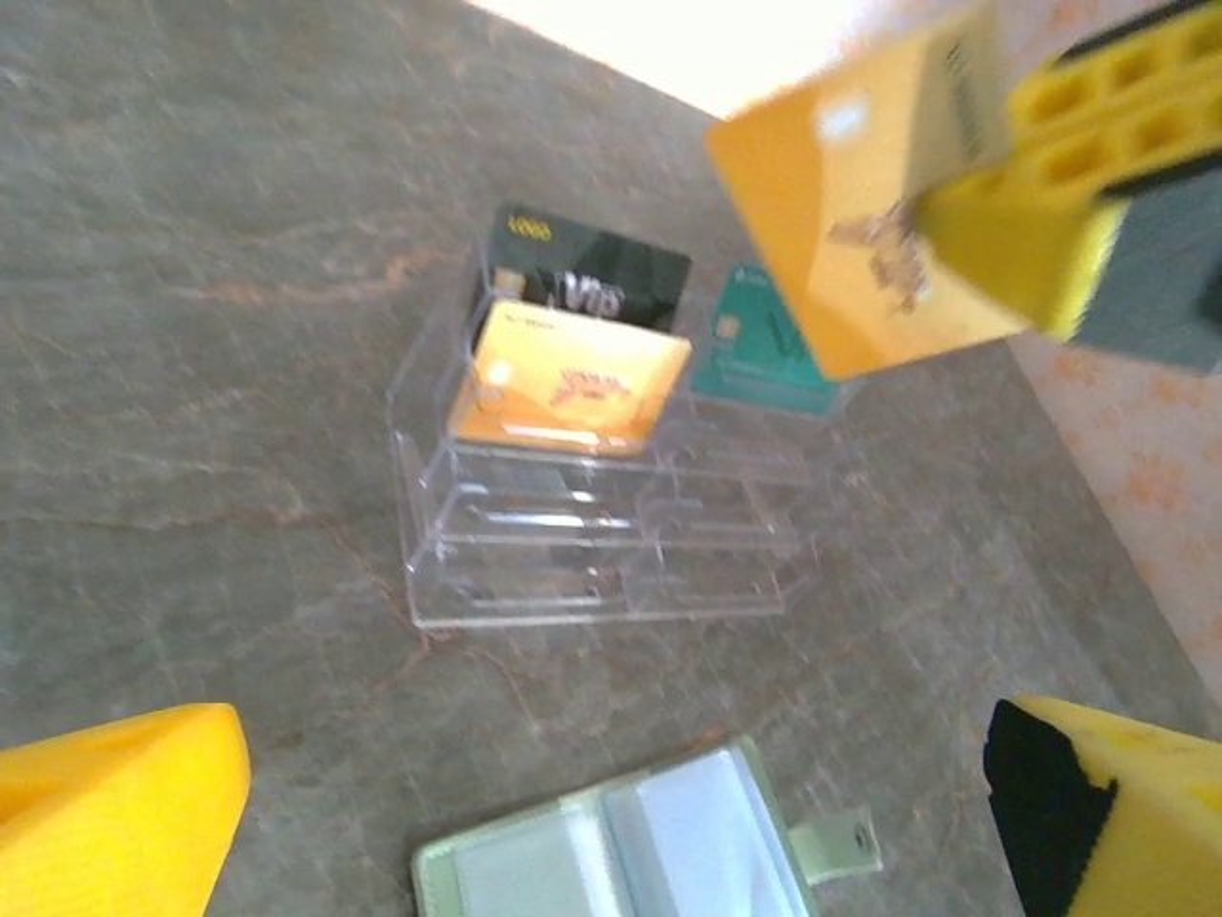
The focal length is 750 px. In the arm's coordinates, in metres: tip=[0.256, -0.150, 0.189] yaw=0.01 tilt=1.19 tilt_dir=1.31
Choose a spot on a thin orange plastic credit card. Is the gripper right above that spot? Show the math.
Thin orange plastic credit card: at (860, 230)
Spot straight below the gripper: (278, 902)
Offset right in the image: about 0.051 m
Offset up in the image: about 0.112 m
Image right, in the arm's axes = (cos(yaw), sin(yaw)) = (cos(0.01), sin(0.01)) = (1.000, 0.010)
Image up, in the arm's axes = (-sin(yaw), cos(yaw)) = (-0.010, 1.000)
Move = offset right * image right + offset up * image up = 0.051 * (1.000, 0.010) + 0.112 * (-0.010, 1.000) = (0.050, 0.113) m
Goal = tip + move = (0.256, -0.150) + (0.050, 0.113) = (0.306, -0.037) m
Length of the move = sqrt(0.050^2 + 0.113^2) = 0.124 m
Lined up (within 0.02 m)? 0.124 >= 0.02, so no
